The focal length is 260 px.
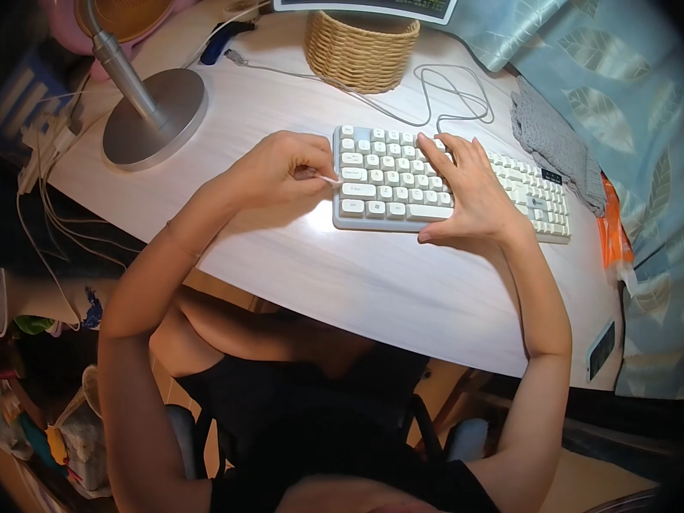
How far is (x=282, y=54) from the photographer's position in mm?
320

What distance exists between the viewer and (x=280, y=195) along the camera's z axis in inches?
9.07

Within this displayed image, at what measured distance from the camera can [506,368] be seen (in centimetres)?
29.8

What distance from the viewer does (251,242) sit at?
0.889ft

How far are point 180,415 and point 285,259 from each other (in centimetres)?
31.9

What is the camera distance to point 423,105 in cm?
33.8

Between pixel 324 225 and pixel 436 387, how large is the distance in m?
1.05

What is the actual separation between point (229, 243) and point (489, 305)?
0.33m

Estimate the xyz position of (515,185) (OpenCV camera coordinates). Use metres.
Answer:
(0.256, -0.103, 0.314)

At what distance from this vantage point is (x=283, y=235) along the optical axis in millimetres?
278

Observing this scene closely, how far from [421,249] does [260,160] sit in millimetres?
202

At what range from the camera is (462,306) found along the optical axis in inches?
11.57

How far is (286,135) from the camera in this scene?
21.9 cm

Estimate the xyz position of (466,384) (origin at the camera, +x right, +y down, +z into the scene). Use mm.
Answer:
(609, 618, 1059)

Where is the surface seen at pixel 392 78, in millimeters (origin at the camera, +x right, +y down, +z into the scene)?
(75, -255, 308)

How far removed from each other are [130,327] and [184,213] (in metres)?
0.13

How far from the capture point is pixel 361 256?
287 mm
